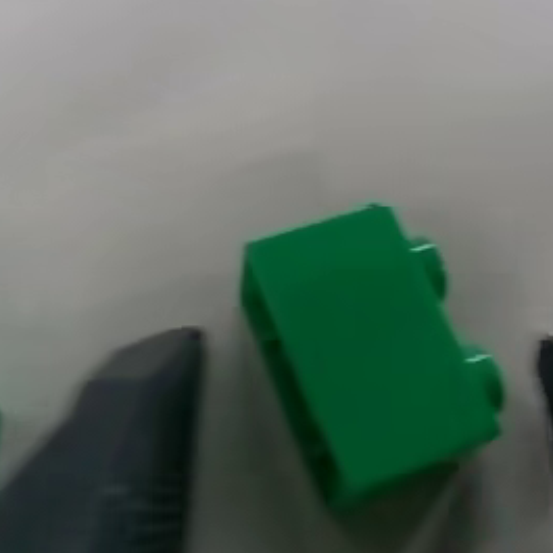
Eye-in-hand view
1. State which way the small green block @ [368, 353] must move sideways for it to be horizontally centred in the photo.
left
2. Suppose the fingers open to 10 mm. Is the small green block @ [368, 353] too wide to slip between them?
yes
